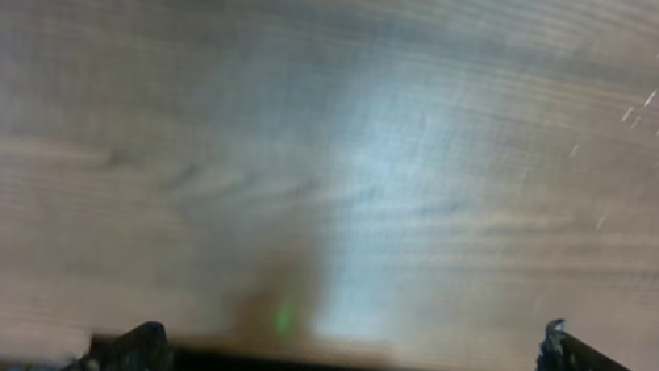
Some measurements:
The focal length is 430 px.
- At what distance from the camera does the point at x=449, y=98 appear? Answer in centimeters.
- The point at x=449, y=98 has a depth from the camera of 19 cm.
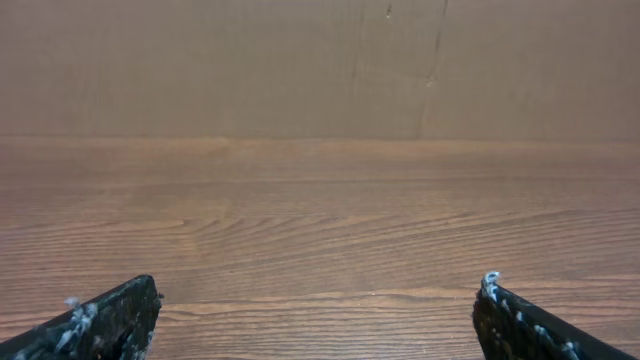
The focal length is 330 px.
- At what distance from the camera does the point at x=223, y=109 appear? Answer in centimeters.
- The point at x=223, y=109 has a depth from the camera of 58 cm.
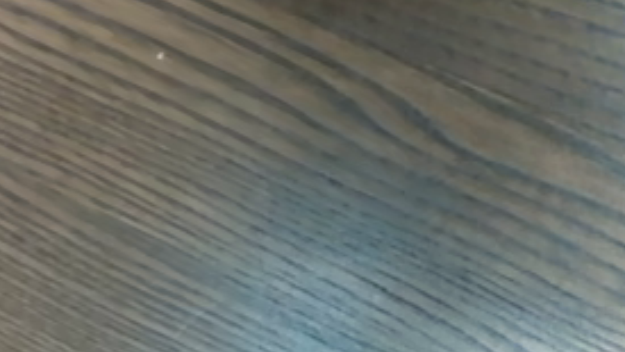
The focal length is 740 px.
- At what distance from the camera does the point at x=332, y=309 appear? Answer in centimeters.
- The point at x=332, y=309 has a depth from the camera of 19 cm.
